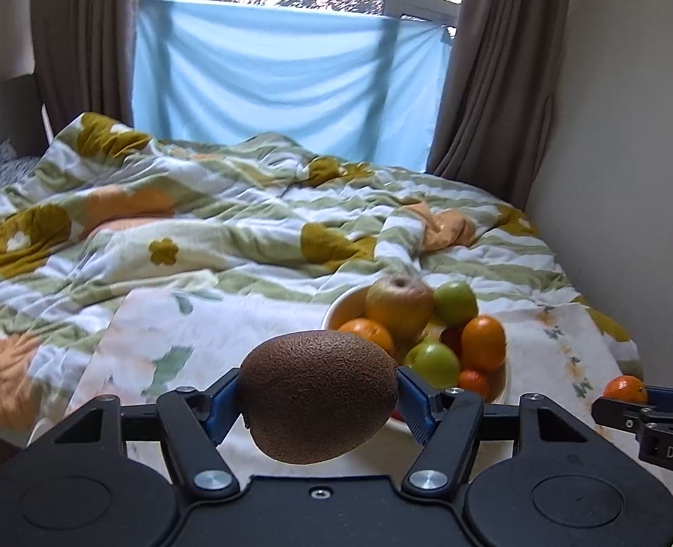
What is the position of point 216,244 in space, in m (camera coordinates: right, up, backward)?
(-0.251, 0.063, -0.740)

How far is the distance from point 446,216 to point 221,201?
0.621 m

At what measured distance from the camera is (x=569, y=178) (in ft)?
3.567

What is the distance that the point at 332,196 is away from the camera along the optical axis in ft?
3.471

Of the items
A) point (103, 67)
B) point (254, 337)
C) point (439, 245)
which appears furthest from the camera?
point (103, 67)

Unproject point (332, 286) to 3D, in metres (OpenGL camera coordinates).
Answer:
(-0.008, -0.025, -0.676)

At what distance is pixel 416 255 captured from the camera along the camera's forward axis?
2.813 ft

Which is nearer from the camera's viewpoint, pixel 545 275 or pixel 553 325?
pixel 553 325

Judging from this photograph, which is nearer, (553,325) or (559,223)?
(553,325)

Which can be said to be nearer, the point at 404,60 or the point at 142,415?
the point at 142,415

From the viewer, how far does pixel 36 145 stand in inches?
41.40

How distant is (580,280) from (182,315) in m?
1.176

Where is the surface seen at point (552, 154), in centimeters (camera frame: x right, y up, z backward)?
(83.4, 46.4, -117.4)

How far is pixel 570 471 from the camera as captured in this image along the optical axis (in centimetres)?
5.5

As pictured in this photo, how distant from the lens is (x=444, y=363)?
11.95 inches

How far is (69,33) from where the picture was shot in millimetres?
885

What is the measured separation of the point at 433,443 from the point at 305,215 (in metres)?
0.915

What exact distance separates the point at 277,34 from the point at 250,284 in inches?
43.03

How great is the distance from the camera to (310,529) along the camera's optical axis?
0.157 feet

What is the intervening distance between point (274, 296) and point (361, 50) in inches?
44.60

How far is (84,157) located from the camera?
836 mm

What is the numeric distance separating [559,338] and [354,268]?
0.401 metres

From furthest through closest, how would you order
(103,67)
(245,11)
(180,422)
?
(245,11), (103,67), (180,422)
